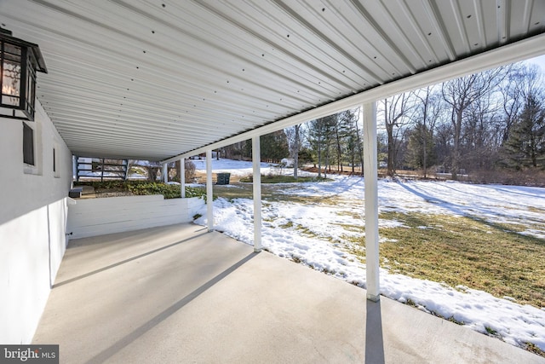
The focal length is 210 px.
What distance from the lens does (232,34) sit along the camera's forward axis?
47.5 inches

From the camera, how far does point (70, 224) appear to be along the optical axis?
452cm

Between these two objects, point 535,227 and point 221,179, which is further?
point 221,179

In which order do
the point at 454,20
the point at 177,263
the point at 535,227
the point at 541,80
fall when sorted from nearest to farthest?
the point at 454,20, the point at 177,263, the point at 535,227, the point at 541,80

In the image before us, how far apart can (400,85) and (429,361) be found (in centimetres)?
207

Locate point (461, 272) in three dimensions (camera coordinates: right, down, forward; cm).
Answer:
(249, 119, 279)

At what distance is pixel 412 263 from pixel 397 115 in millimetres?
13152

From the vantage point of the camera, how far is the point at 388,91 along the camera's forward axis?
6.10ft

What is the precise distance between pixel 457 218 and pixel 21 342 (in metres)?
7.50

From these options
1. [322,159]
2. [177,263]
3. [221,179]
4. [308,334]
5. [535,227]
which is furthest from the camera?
[322,159]

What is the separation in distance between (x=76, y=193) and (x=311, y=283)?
562cm

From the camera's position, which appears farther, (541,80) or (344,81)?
(541,80)

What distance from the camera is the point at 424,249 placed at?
11.8 feet

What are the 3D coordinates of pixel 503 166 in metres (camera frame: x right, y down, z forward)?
(8.32, -0.55, 7.60)

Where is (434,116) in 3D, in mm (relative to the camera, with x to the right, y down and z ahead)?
(8950, -3618, 11648)

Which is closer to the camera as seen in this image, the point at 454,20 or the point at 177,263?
the point at 454,20

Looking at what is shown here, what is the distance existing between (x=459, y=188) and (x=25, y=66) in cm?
1138

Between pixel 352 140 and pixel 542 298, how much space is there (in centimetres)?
1354

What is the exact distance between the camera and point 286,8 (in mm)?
1030

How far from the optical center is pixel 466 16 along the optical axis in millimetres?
1075

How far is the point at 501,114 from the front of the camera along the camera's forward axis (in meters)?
7.70

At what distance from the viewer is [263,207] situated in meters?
7.29

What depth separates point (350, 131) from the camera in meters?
14.8
